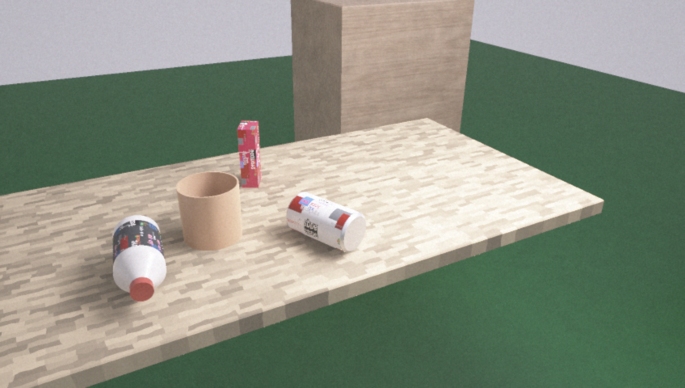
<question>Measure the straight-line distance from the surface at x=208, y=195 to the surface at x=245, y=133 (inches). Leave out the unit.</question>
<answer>6.2</answer>
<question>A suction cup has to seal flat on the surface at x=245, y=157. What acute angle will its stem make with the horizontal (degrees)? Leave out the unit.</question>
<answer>0</answer>
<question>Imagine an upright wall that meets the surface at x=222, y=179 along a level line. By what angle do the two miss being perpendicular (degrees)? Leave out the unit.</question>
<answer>90</answer>
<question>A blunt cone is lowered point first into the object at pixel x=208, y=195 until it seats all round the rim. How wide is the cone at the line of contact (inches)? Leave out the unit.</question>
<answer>3.7</answer>
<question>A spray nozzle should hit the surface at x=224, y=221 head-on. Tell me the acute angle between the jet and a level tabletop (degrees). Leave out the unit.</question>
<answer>1</answer>
